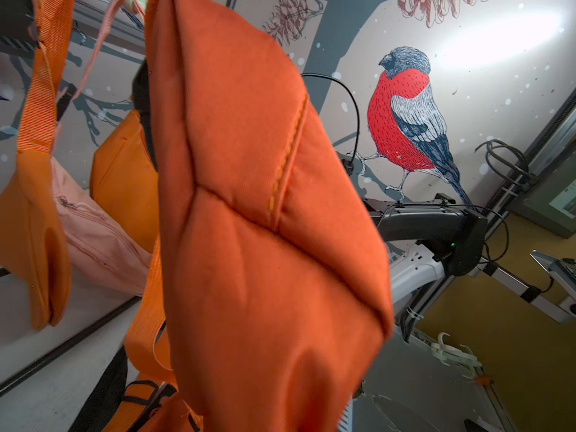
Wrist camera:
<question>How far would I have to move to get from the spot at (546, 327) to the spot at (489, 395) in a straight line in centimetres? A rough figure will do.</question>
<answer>24</answer>
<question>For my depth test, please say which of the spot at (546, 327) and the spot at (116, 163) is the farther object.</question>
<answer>spot at (546, 327)</answer>
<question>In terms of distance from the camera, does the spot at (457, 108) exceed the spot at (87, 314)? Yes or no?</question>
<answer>yes</answer>
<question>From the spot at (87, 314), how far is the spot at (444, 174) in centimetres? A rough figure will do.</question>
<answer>85</answer>
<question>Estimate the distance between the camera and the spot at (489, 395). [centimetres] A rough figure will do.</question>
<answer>72</answer>
